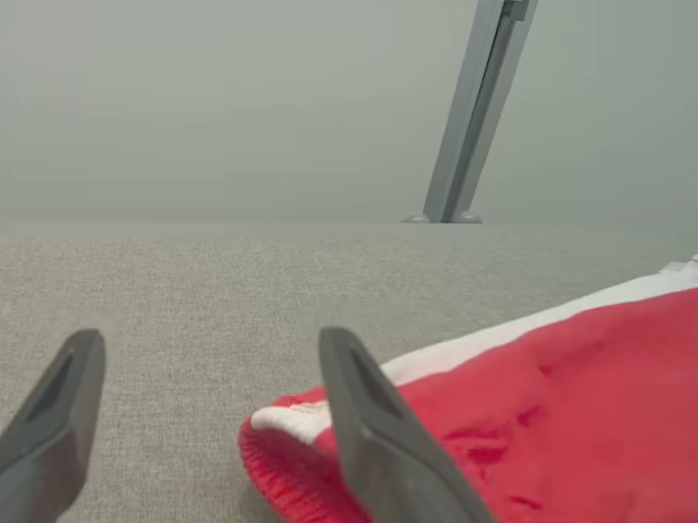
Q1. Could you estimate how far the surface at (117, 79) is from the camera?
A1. It's about 22.2 inches away.

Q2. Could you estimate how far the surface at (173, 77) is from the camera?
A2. It's about 22.9 inches away.

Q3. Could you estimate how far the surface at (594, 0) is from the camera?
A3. It's about 26.4 inches away.

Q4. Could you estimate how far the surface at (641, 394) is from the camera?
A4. It's about 9.4 inches away.

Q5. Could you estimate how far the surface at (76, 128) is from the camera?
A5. It's about 22.7 inches away.

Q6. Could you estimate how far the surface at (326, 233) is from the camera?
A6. It's about 15.3 inches away.

